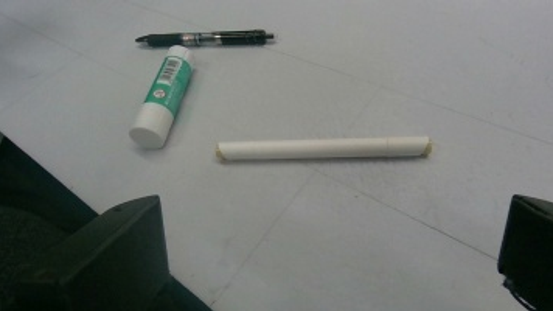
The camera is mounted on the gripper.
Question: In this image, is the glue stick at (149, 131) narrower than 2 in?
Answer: Yep.

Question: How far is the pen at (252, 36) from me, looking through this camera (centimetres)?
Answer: It's about 31.2 cm away.

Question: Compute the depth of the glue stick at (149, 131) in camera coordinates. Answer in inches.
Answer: Roughly 9.7 in from the viewpoint.

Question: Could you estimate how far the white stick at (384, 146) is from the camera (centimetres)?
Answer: About 22.0 cm from the camera.

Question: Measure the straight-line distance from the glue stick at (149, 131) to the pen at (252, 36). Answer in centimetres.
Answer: Roughly 13.6 cm in a straight line.

